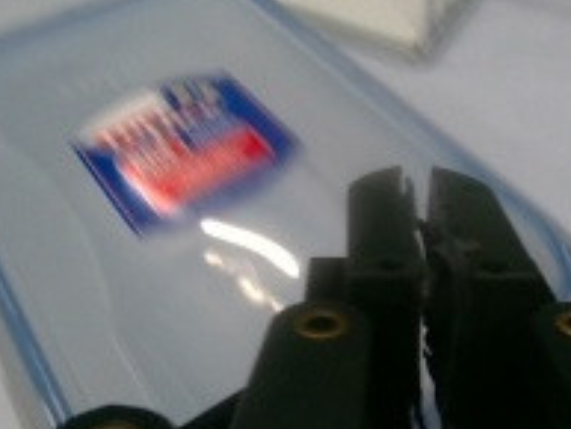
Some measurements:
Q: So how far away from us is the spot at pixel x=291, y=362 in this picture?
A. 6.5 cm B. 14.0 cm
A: A
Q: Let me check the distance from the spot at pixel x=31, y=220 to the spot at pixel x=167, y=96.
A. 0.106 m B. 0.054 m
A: B
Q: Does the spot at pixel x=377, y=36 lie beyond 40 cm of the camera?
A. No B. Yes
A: A
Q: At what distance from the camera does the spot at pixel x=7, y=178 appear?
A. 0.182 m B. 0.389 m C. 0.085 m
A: A
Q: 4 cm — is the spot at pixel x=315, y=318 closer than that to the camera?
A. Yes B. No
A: B
